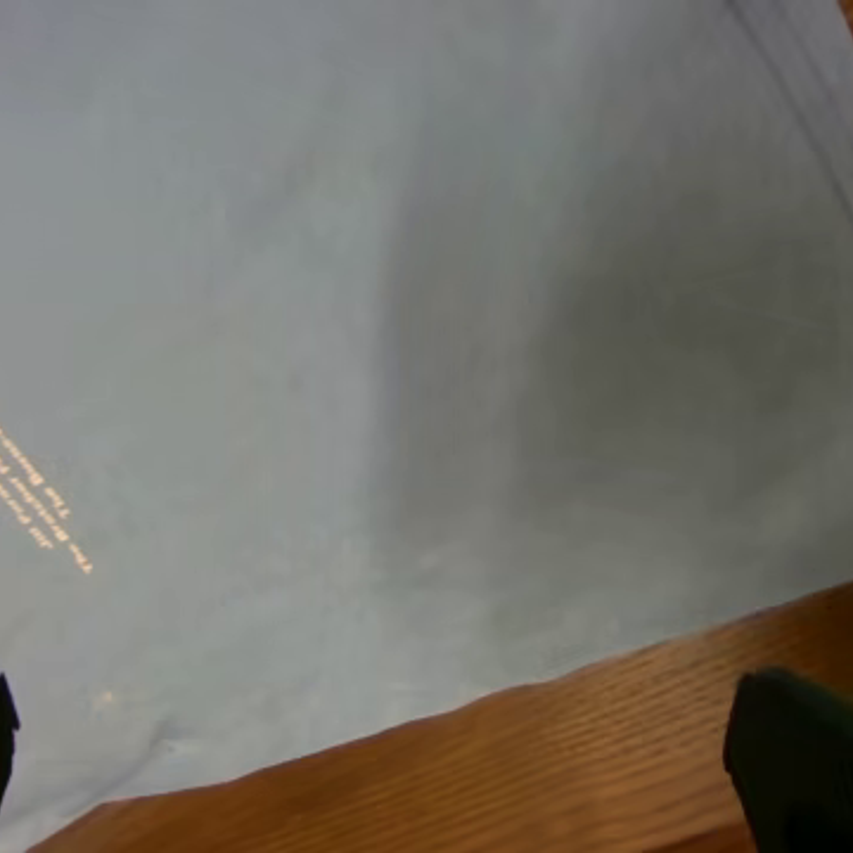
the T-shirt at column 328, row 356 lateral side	Left.
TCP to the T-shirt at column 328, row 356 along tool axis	0.13 metres.
